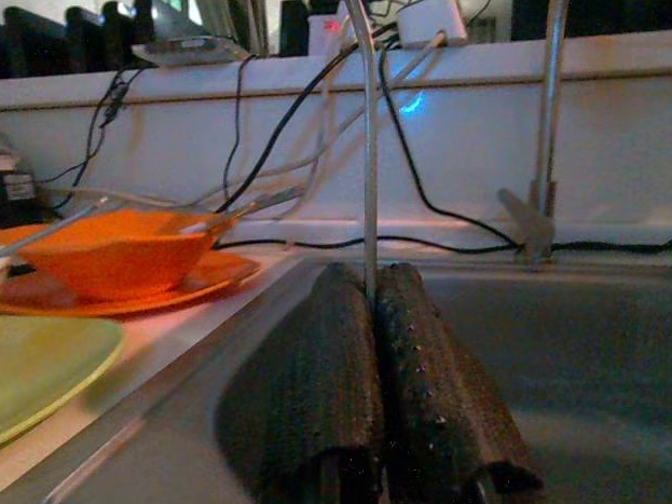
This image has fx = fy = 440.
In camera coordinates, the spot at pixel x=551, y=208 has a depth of 45.3 centimeters.
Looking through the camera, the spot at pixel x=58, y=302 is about 34.8 centimeters away.
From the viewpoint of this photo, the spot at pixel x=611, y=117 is 46.5 centimeters away.
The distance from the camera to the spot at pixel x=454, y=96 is 47.9 centimeters.
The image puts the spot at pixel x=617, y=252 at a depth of 48.2 centimeters.
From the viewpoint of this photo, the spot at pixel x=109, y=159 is 59.5 centimeters away.
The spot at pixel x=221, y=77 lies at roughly 52.7 centimeters from the camera.
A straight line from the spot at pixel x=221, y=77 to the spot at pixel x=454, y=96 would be 28.1 centimeters long.
